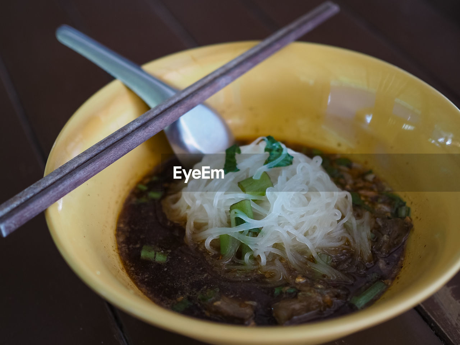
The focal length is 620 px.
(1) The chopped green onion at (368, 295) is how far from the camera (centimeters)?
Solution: 24.3
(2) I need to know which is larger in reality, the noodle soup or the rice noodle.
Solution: noodle soup
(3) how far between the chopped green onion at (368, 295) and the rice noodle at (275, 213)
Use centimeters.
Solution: 5.2
